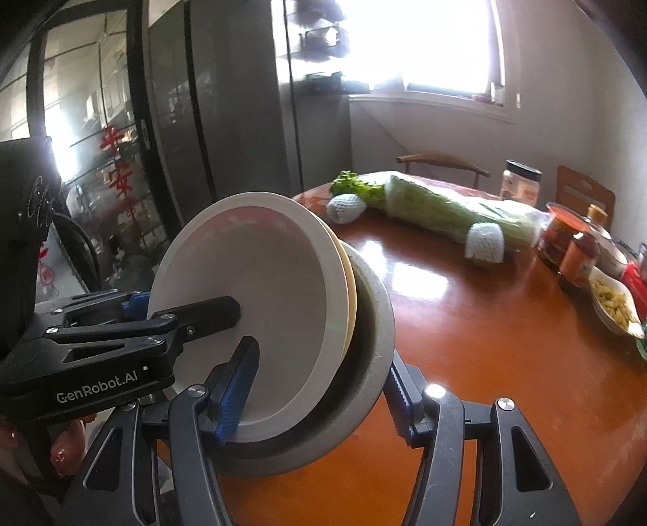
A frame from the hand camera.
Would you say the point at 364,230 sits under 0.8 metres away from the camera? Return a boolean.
true
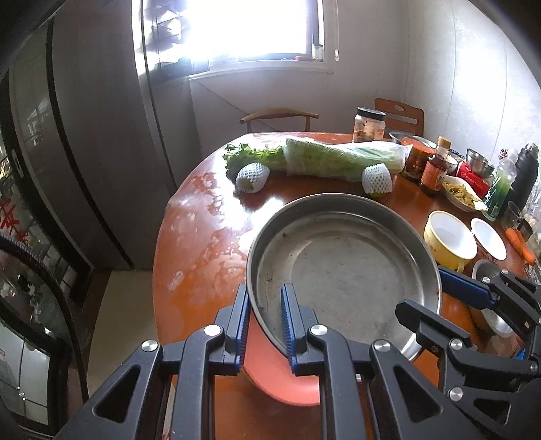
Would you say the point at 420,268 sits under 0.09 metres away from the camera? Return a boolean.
false
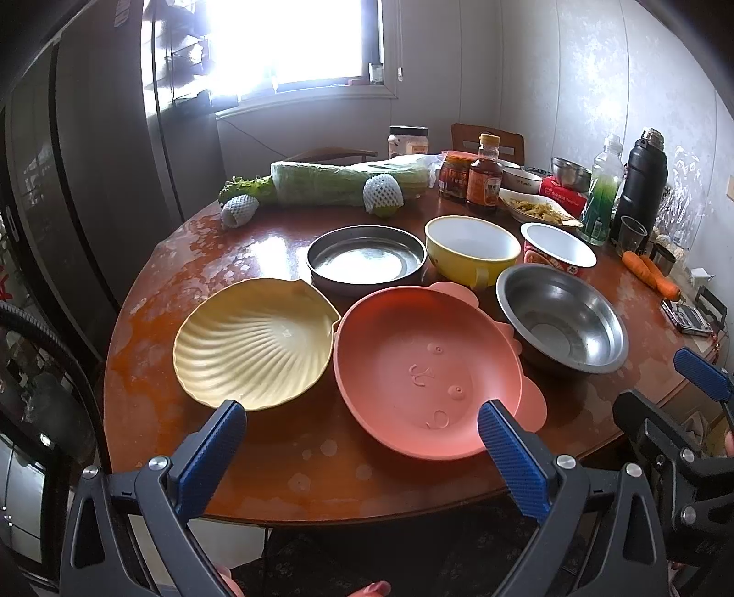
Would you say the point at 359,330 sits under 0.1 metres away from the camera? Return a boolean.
false
